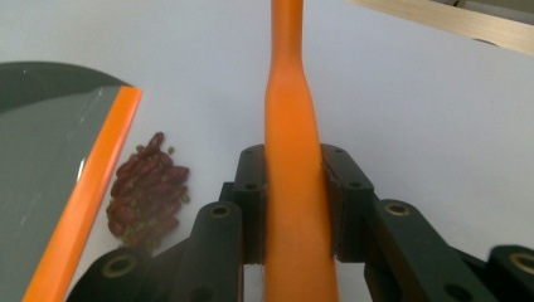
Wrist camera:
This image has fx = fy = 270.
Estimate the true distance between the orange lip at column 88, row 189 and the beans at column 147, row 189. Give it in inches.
Around 1.7 inches
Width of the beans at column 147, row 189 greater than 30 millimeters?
Yes
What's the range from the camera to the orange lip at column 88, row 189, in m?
Around 0.183 meters
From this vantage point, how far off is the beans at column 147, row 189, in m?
Around 0.177 meters
